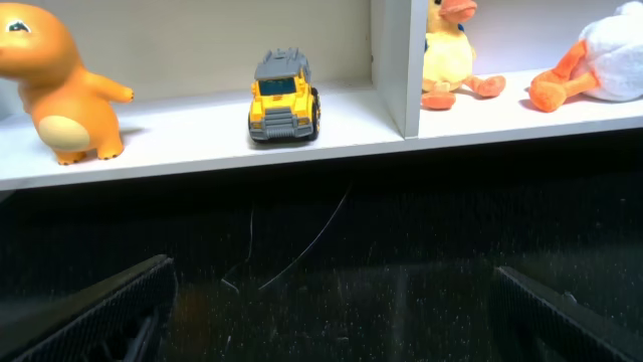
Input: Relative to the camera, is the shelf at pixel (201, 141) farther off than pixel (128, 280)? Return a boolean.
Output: true
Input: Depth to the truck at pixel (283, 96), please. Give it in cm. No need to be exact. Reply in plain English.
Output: The truck at pixel (283, 96) is at a depth of 28 centimeters.
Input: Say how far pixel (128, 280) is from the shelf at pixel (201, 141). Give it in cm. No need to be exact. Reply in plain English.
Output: As the crow flies, pixel (128, 280) to the shelf at pixel (201, 141) is 27 centimeters.
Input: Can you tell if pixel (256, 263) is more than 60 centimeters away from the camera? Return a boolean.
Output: false
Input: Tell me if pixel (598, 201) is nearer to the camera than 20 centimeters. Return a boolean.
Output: false
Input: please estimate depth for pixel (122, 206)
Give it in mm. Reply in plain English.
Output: Looking through the camera, pixel (122, 206) is about 413 millimeters away.
